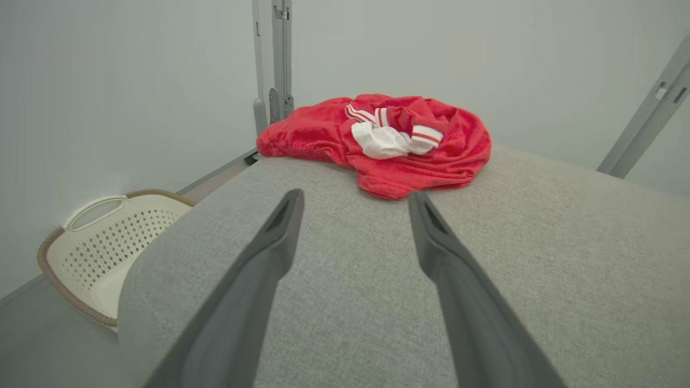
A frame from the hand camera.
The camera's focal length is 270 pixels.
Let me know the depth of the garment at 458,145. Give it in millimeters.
It's 321 mm away.
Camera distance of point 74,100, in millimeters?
Approximately 432 mm.
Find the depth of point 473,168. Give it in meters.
0.32 m or so.
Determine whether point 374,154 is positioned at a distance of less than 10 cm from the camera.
no
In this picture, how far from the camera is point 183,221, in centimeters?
27 cm.
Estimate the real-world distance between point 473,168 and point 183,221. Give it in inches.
roughly 13 in
